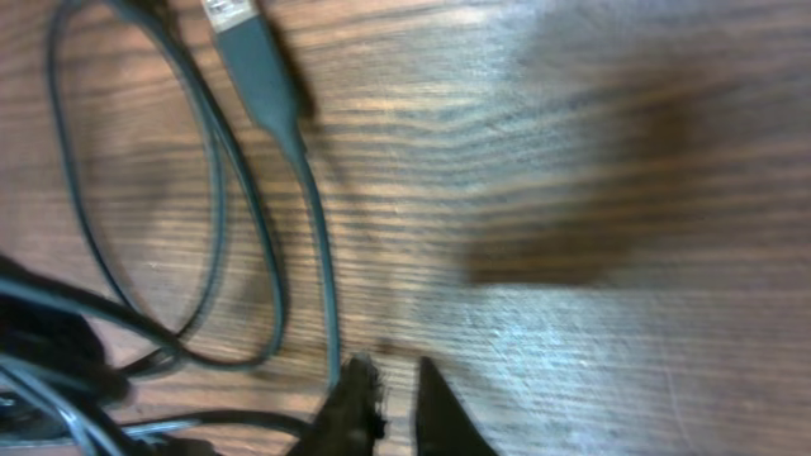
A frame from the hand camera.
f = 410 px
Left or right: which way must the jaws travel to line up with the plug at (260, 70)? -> left
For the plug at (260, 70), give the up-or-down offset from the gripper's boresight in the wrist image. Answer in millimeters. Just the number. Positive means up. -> +64
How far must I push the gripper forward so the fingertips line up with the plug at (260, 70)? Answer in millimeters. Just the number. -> 43
